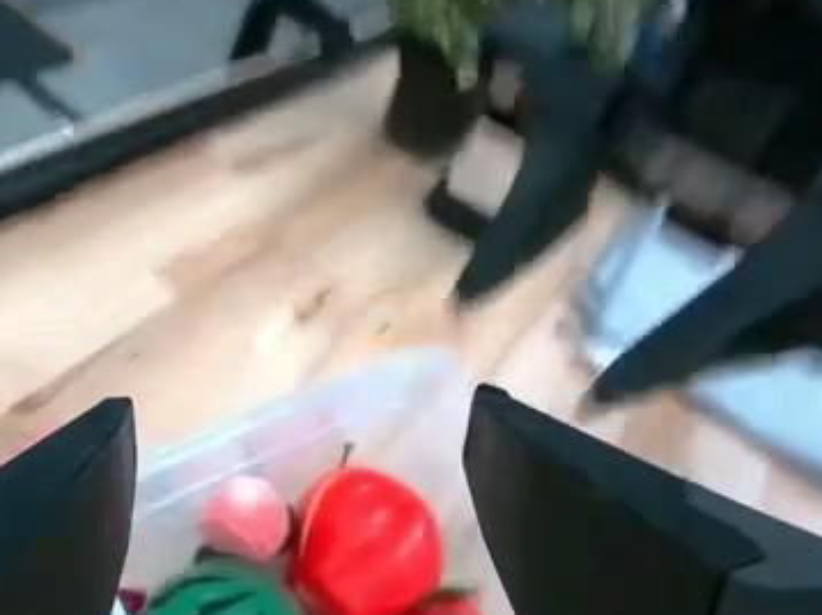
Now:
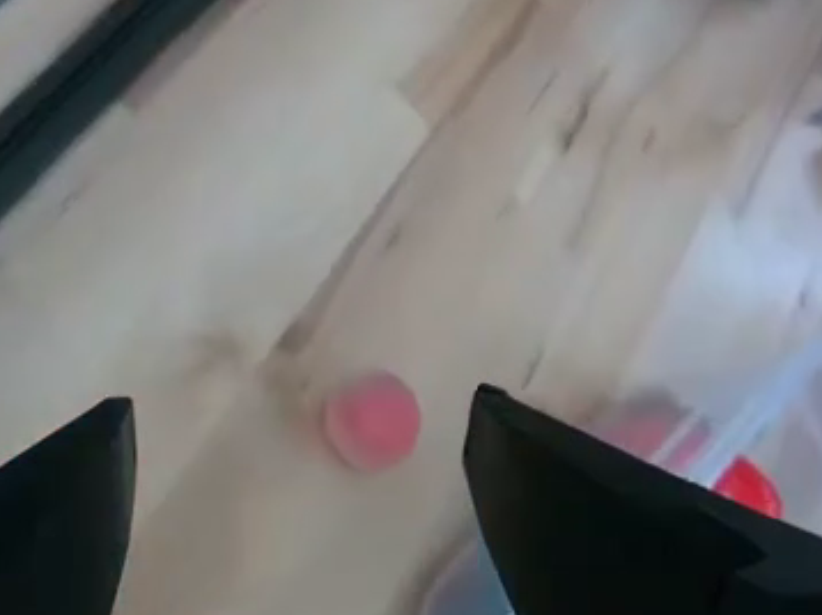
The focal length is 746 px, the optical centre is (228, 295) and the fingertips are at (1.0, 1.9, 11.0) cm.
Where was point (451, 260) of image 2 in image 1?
[183, 377]
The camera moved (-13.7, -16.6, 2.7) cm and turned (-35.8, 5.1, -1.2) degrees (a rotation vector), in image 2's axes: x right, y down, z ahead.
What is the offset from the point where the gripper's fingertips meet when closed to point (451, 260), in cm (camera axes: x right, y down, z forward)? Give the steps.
Same point in image 1: (183, 377)
Lens distortion: small
With the camera's turn undone = (183, 377) rotated by (35.8, -5.1, 1.2) degrees = (106, -132)
Shift in y = -132 − 260 = -392 px
Pixels from centre = -132 − 295 = -427 px
Depth = (focal length × move down − pixels from centre × move ahead) / shift = (746 × (-16.6) − (-427) × 2.7) / (-392) = (-12383.6 − (-1152.9)) / (-392) = -11230.7 / (-392) = 28.6 cm
Right of the camera = (x − centre x) × depth / focal length = (451 − 228) × 28.6 / 746 = 8.5 cm
Down from the camera = (y − centre y) × depth / focal length = (260 − 295) × 28.6 / 746 = -1.3 cm
Offset = (right, down, depth) − fingertips = (8.5, -1.3, 28.6) − (1.0, 1.9, 11.0) = (7.5, -3.2, 17.6) cm
Between the fingers? no
